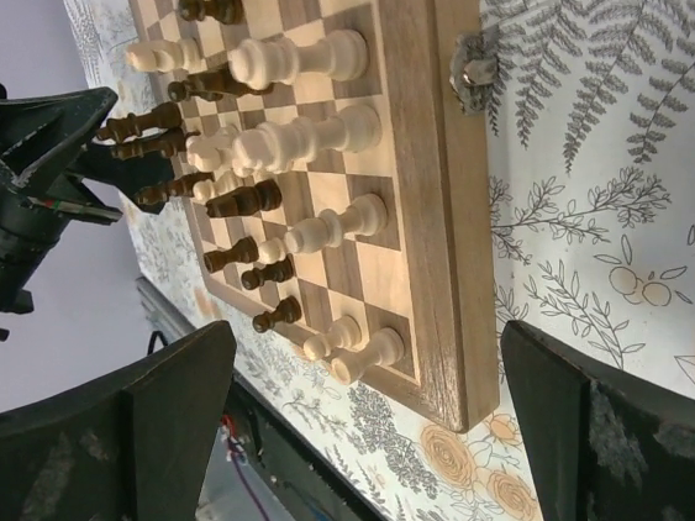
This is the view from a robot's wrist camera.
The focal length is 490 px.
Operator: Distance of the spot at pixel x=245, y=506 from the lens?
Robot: Around 70.3 centimeters.
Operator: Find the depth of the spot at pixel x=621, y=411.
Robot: Around 7.8 centimeters.
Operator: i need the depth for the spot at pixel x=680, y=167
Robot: Around 12.9 centimeters.
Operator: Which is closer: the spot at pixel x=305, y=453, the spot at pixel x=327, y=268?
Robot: The spot at pixel x=327, y=268.
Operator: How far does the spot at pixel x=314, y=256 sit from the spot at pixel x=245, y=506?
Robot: Around 59.2 centimeters.
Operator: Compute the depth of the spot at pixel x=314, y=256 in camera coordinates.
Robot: Around 25.4 centimeters.
